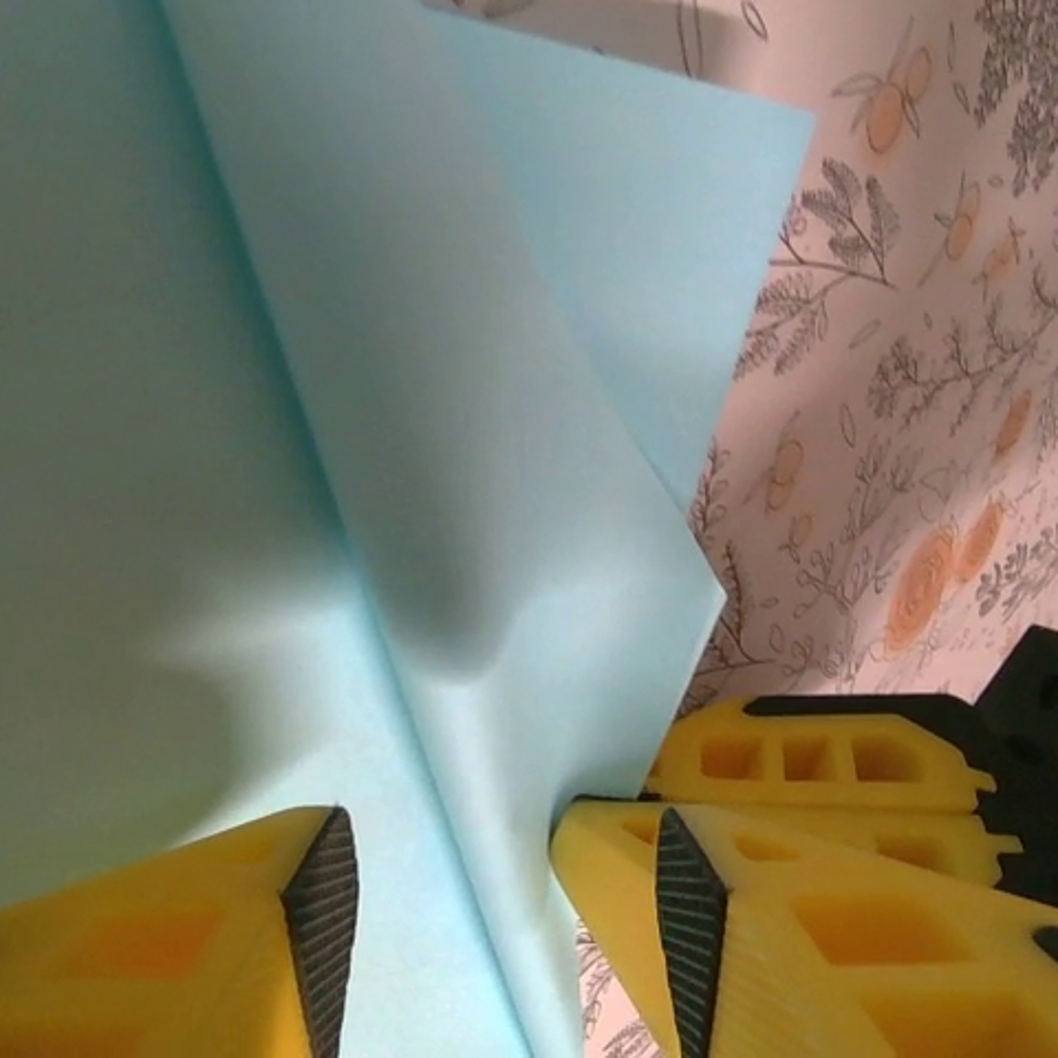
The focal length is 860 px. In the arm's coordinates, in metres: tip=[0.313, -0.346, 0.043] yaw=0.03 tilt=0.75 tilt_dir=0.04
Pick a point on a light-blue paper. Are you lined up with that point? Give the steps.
Light-blue paper: at (329, 314)
Where the gripper would land, going straight down: (371, 737)
Gap right in the image ≈ -0.002 m
Gap up in the image ≈ 0.055 m
Image right, in the arm's axes = (cos(yaw), sin(yaw)) = (cos(0.03), sin(0.03)) = (1.000, 0.030)
Image up, in the arm's axes = (-sin(yaw), cos(yaw)) = (-0.030, 1.000)
Move = gap right * image right + gap up * image up = -0.002 * (1.000, 0.030) + 0.055 * (-0.030, 1.000) = (-0.004, 0.055) m
New position = tip + move = (0.313, -0.346) + (-0.004, 0.055) = (0.309, -0.291) m
Distance to move = sqrt((-0.004)^2 + 0.055^2) = 0.055 m
Lined up (within 0.02 m)? 0.055 >= 0.02, so no
